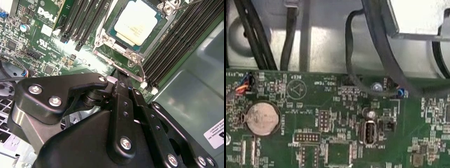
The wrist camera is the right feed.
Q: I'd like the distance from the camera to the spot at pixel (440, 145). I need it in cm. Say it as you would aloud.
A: twenty-two centimetres
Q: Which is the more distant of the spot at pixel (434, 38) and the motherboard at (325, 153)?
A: the motherboard at (325, 153)
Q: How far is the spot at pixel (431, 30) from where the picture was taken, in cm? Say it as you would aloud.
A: thirteen centimetres
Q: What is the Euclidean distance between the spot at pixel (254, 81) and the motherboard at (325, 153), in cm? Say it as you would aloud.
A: six centimetres
